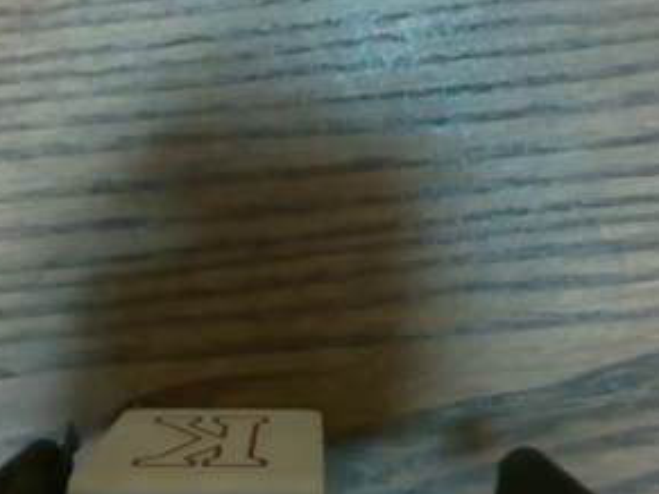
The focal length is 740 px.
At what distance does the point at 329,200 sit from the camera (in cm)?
11.2

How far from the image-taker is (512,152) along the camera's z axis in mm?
112

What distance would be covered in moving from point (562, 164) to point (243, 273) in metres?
0.051

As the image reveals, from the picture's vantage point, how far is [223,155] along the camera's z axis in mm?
111

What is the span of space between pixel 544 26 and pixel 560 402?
0.188ft

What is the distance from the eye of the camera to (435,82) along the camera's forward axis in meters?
0.110

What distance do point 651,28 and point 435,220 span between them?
1.71 inches

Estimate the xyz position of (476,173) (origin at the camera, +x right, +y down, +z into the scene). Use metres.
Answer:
(0.022, -0.011, 0.112)

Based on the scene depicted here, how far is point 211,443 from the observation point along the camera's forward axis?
95 millimetres

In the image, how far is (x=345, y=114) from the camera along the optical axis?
0.111 meters

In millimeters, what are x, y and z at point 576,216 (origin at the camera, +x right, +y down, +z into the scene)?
(37, -5, 113)

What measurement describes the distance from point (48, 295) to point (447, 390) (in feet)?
0.207

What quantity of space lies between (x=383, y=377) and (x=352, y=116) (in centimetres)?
4.0

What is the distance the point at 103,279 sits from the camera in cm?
11.2

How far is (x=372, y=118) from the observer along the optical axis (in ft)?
0.363

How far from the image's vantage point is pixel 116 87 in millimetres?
109

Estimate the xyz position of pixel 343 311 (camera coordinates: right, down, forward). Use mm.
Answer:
(2, 10, 113)

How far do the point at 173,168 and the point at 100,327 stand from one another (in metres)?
0.027
